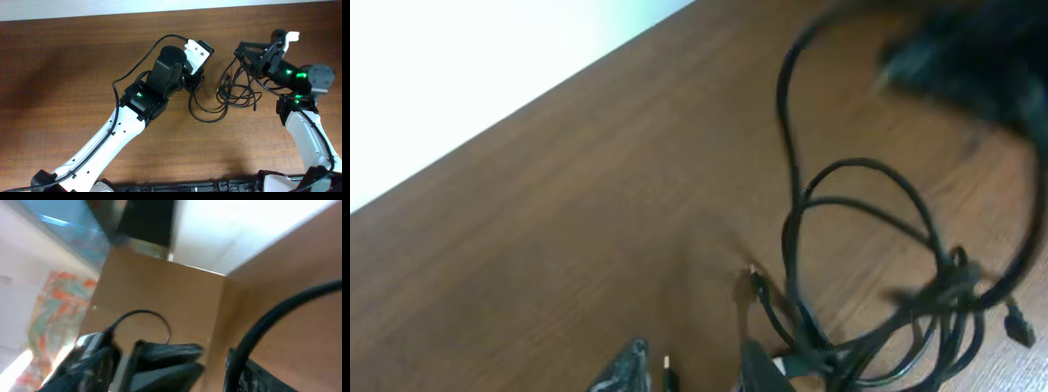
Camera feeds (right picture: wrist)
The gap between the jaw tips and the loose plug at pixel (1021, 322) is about 40.5 centimeters.
